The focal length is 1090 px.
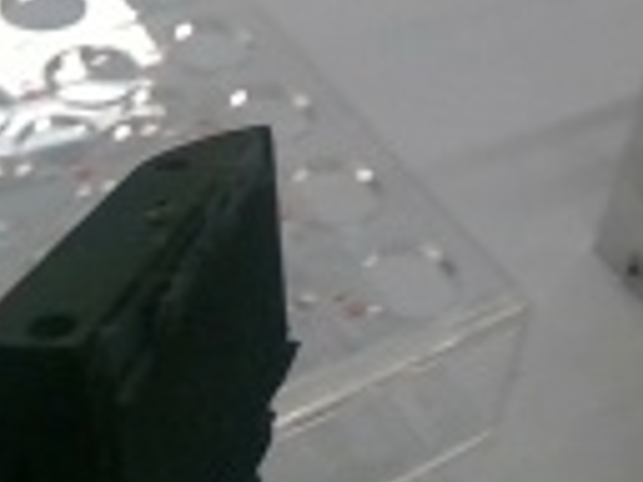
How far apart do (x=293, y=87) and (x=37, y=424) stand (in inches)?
6.02

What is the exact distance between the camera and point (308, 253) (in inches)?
7.51

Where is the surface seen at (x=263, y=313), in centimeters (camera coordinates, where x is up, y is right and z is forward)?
(-0.6, -0.4, 9.8)

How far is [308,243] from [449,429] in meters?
0.045

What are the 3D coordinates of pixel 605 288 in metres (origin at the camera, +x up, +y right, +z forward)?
(-0.013, 0.075, 0.281)

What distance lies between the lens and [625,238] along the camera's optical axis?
0.903 ft

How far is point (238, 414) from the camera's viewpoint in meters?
0.093

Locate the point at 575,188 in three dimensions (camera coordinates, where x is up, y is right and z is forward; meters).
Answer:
(0.015, 0.073, 0.308)

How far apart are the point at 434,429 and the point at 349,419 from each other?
0.057 ft

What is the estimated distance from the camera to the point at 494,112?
1.080 feet

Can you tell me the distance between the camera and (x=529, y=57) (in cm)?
35.1

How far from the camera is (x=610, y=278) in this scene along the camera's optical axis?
0.283m

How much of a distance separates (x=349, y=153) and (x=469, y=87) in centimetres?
14.0

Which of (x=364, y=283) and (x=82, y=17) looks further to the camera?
(x=82, y=17)

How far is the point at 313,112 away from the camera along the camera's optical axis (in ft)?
0.702

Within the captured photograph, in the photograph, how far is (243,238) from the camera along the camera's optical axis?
0.092 m

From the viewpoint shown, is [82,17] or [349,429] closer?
[349,429]

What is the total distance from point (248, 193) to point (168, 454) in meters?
0.024

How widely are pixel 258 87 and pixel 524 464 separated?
0.101 metres

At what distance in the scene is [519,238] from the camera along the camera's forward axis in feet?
0.961
